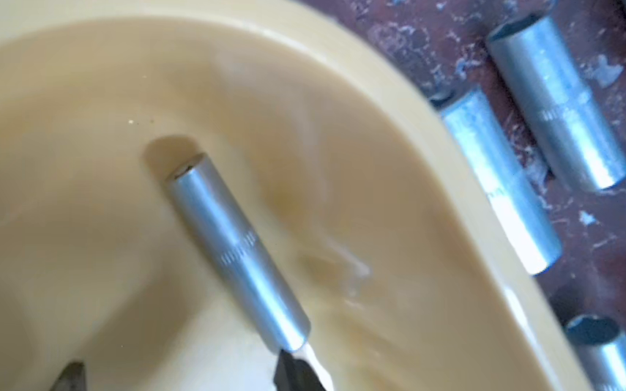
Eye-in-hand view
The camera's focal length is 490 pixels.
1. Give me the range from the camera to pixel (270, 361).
Its depth is about 13.2 cm.
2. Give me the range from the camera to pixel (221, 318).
Its depth is about 12.5 cm.
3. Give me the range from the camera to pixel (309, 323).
Its depth is about 13.3 cm.
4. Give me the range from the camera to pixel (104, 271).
Its depth is about 11.1 cm.
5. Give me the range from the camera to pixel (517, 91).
Its depth is about 15.6 cm.
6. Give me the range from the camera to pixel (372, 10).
Its depth is about 14.1 cm.
